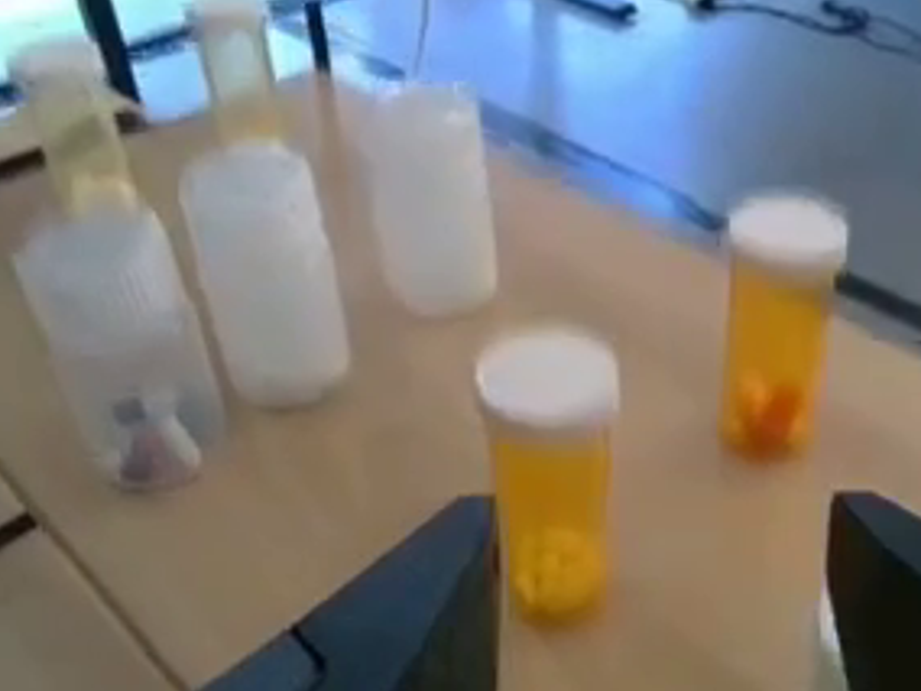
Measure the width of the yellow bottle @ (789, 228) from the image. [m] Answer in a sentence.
Side to side, the width of the yellow bottle @ (789, 228) is about 0.022 m.
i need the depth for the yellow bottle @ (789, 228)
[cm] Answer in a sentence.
The yellow bottle @ (789, 228) has a depth from the camera of 22.6 cm.
